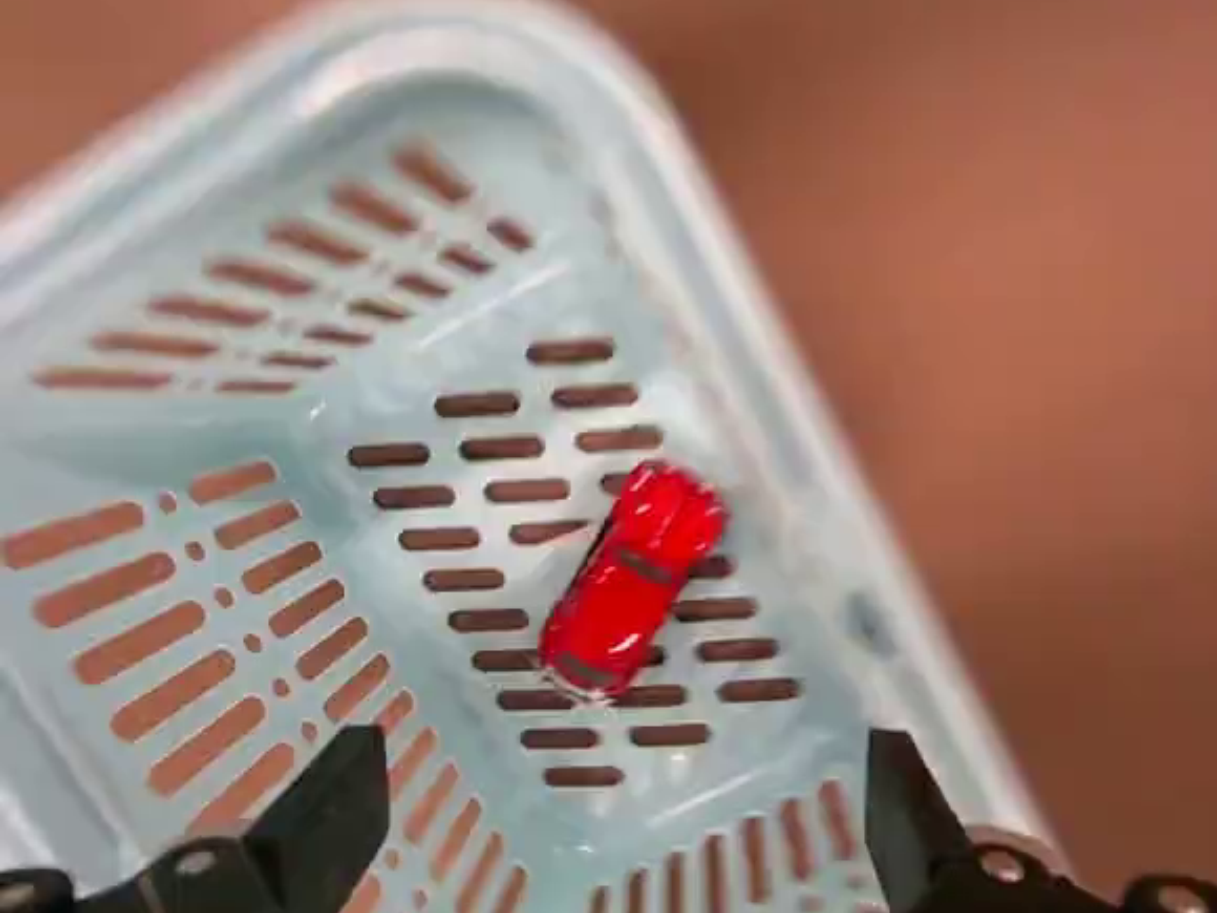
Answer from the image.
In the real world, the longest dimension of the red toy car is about 0.103 metres.
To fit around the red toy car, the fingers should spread 0.039 metres.
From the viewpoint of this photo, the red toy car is 0.323 metres away.
